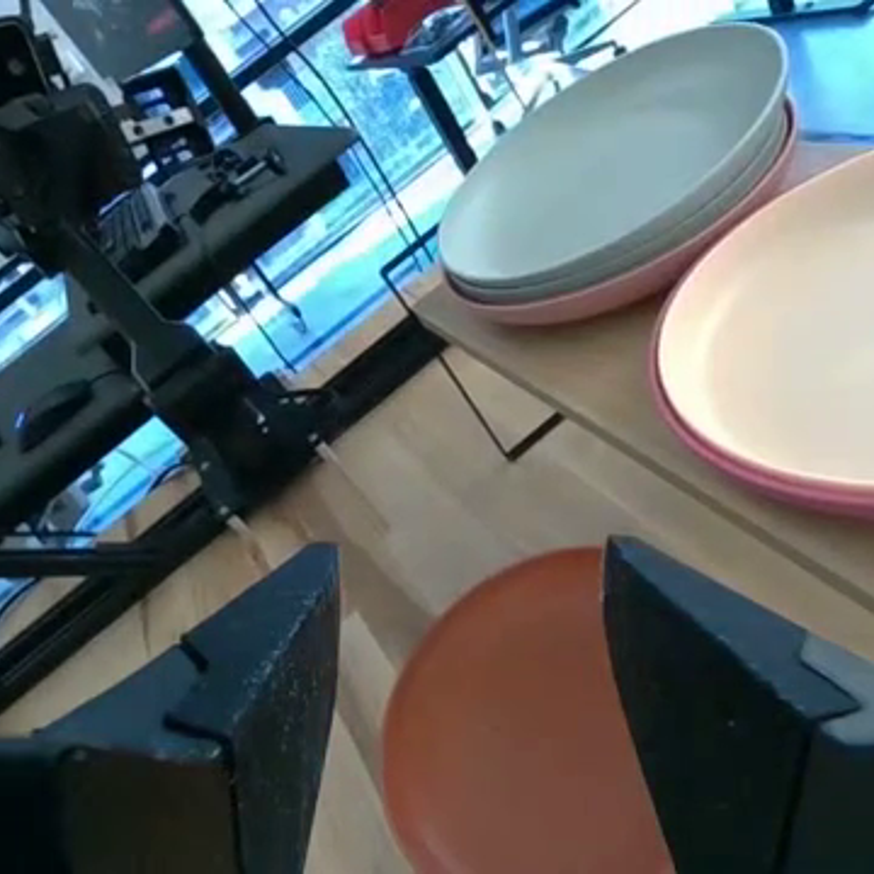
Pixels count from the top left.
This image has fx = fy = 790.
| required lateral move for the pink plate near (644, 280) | right |
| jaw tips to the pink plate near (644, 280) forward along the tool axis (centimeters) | 26.2 |
